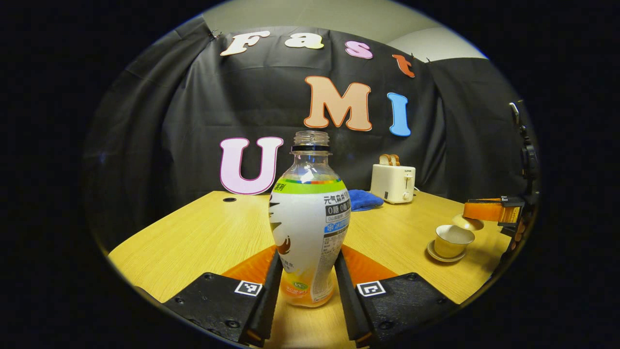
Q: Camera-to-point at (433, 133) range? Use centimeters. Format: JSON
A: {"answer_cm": 80.4}
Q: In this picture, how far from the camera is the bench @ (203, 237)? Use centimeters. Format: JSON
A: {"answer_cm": 26.8}
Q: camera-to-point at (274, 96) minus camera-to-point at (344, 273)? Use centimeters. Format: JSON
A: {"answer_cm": 57.2}
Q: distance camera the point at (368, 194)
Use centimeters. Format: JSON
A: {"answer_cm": 58.7}
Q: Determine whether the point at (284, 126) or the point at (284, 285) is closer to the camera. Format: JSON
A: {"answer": "point at (284, 285)"}
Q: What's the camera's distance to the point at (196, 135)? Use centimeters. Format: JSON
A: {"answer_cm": 60.8}
